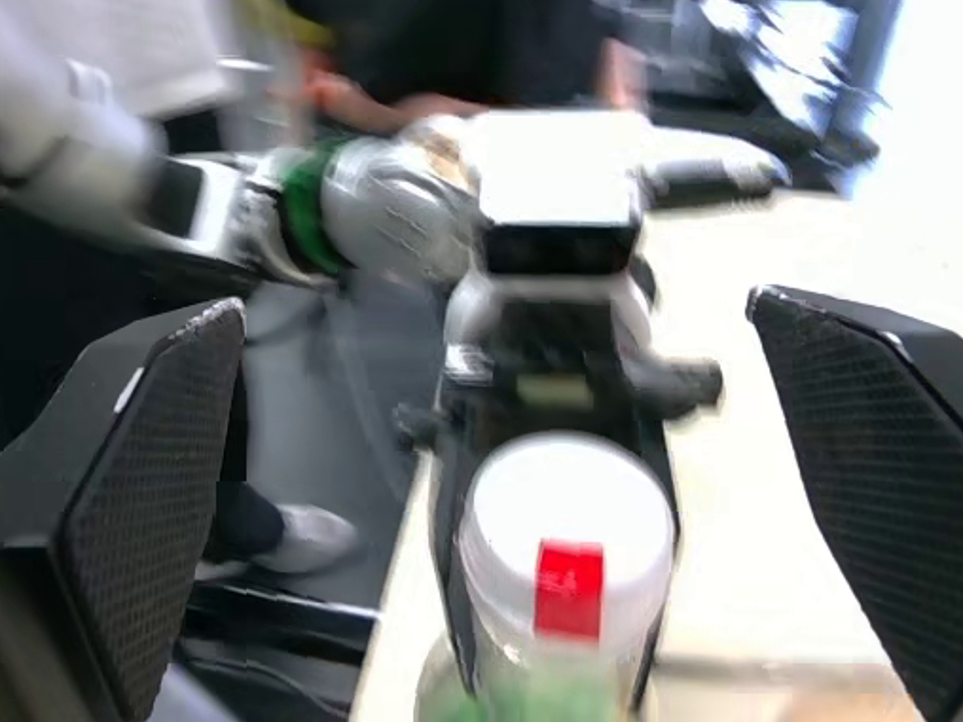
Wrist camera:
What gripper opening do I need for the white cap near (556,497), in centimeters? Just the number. 4
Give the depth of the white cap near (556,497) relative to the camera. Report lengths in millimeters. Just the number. 134
